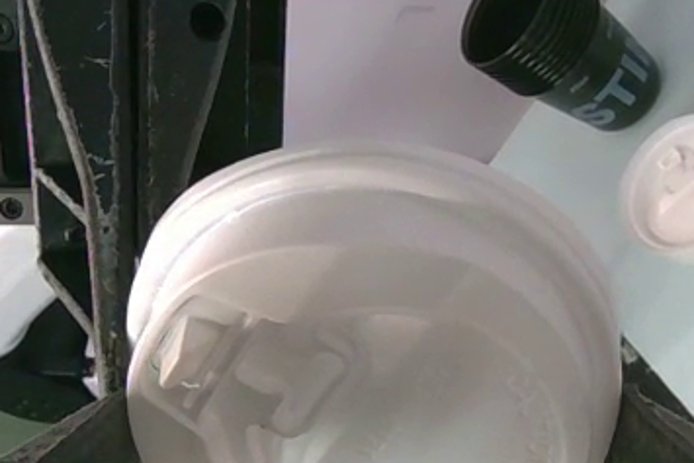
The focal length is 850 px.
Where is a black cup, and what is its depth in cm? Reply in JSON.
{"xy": [544, 40], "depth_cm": 55.9}
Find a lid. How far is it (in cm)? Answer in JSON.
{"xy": [378, 372], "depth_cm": 12.9}
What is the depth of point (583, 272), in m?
0.13
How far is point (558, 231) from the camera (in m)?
0.13
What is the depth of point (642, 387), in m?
0.56
